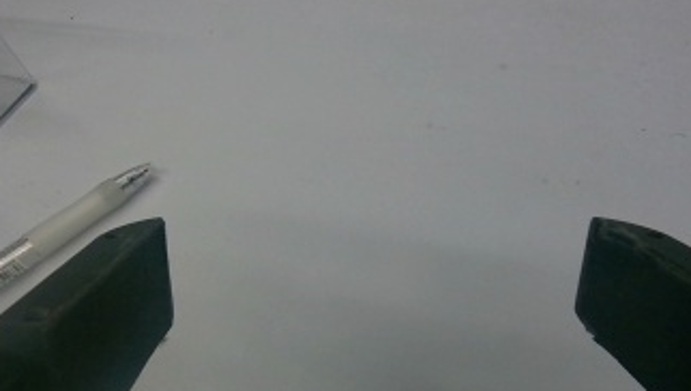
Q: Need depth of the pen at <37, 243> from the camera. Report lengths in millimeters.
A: 174
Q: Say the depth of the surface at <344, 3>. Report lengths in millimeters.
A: 265
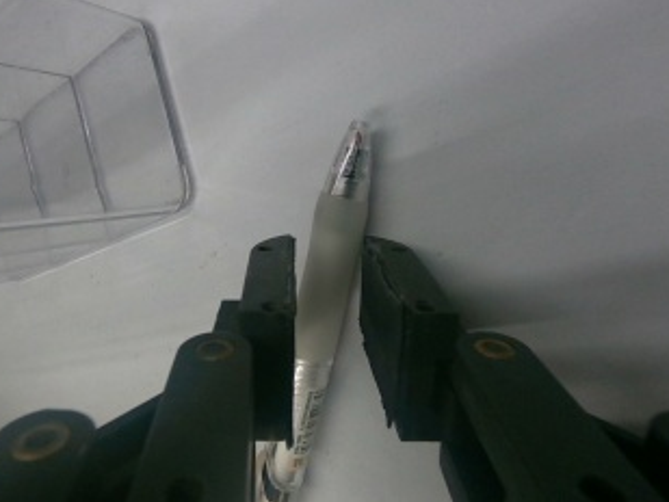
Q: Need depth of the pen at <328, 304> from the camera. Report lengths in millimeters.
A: 93
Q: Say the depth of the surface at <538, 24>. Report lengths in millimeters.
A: 87
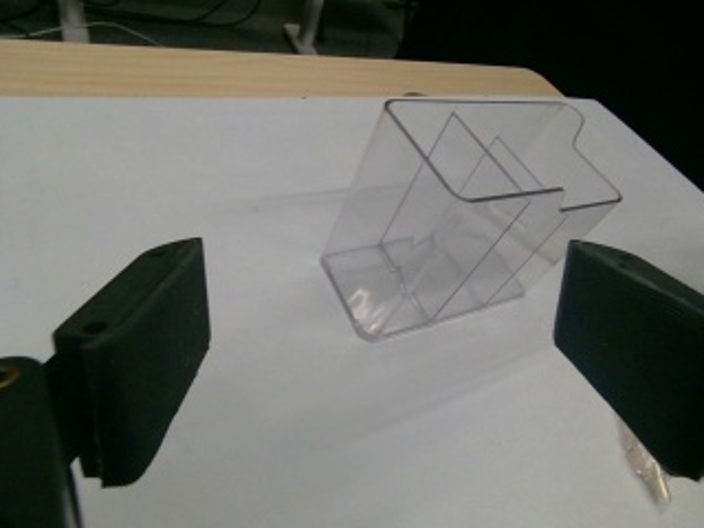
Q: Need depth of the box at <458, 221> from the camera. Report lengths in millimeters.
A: 179
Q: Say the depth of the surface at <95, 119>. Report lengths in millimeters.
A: 282
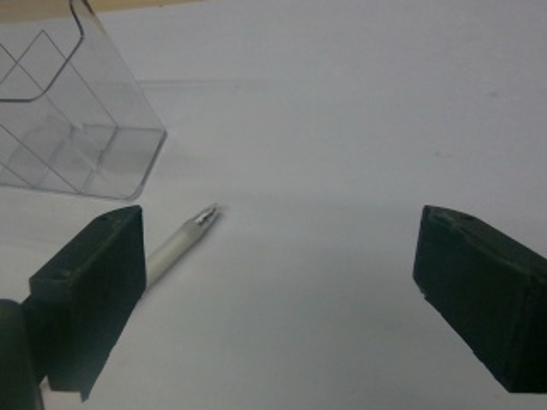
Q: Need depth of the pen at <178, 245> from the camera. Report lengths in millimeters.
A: 193
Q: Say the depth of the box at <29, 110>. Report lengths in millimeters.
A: 157
